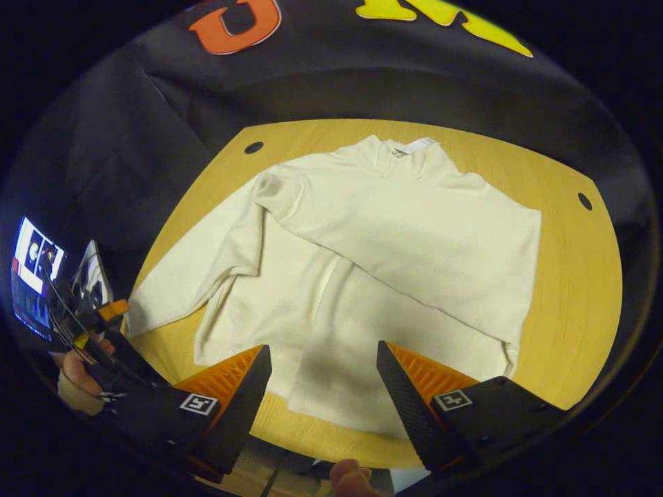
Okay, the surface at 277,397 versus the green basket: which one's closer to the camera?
I don't see the green basket anywhere in the frame.
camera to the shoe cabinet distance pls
I can't see the shoe cabinet here.
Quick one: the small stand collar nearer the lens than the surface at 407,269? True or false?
False
